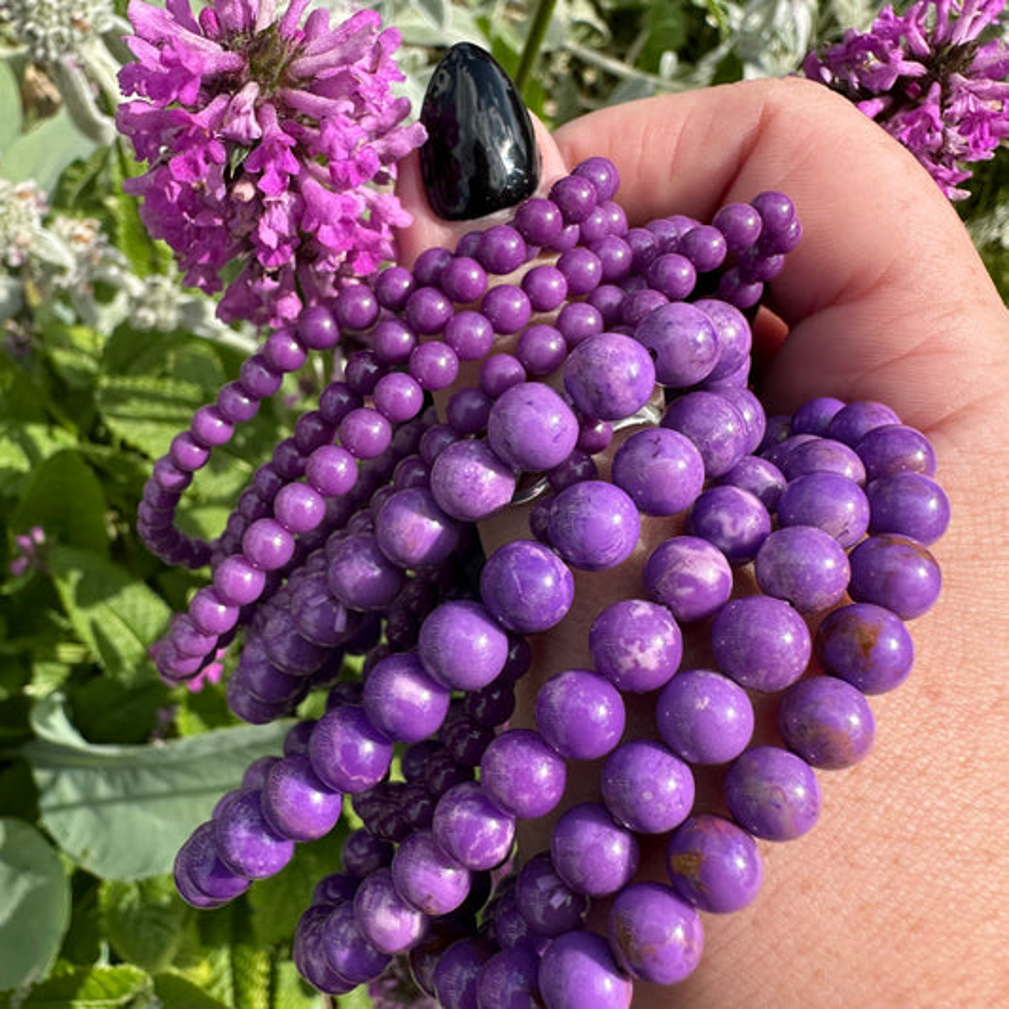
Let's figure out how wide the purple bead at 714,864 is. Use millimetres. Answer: 10
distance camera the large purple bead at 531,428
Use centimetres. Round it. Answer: 15
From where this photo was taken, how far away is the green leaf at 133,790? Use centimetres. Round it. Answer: 25
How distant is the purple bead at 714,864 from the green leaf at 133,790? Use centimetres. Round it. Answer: 14
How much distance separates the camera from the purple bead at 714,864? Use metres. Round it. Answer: 0.14
